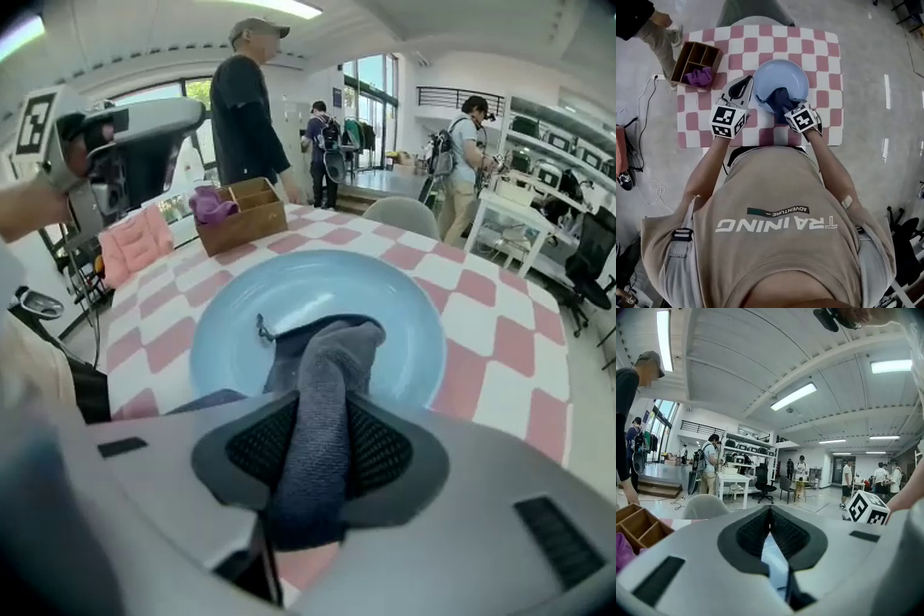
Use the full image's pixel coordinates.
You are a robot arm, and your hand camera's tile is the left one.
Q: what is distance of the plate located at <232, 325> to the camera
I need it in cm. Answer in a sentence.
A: The distance between the lens and the plate located at <232, 325> is 21.6 centimetres.
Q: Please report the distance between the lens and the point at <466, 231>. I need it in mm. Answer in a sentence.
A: Looking through the camera, the point at <466, 231> is about 1886 millimetres away.
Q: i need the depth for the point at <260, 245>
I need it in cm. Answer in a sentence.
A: From the viewpoint of this photo, the point at <260, 245> is 37.7 centimetres away.
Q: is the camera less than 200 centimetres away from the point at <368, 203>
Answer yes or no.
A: No
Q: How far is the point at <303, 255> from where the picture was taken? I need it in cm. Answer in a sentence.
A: Looking through the camera, the point at <303, 255> is about 26.0 centimetres away.
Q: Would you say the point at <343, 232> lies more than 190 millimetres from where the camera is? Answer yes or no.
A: Yes
